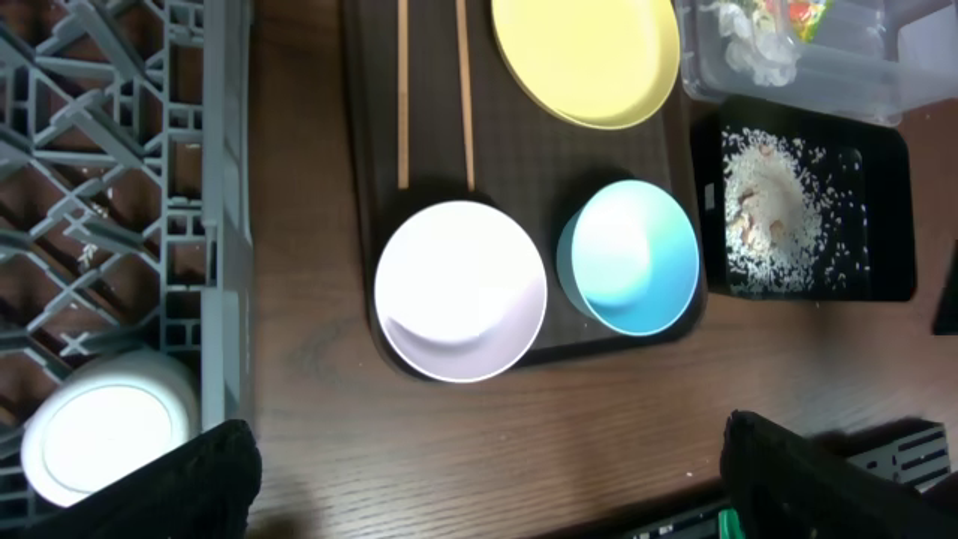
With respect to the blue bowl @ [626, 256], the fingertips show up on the left side of the frame.
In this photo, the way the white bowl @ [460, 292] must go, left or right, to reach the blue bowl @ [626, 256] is right.
